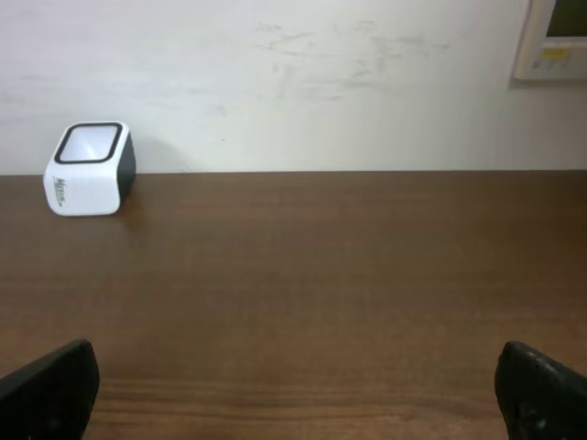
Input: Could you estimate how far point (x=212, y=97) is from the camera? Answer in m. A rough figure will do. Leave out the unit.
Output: 0.58
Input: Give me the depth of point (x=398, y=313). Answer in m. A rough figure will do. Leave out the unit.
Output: 0.36
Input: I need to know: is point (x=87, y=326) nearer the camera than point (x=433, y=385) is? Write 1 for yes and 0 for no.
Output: 0
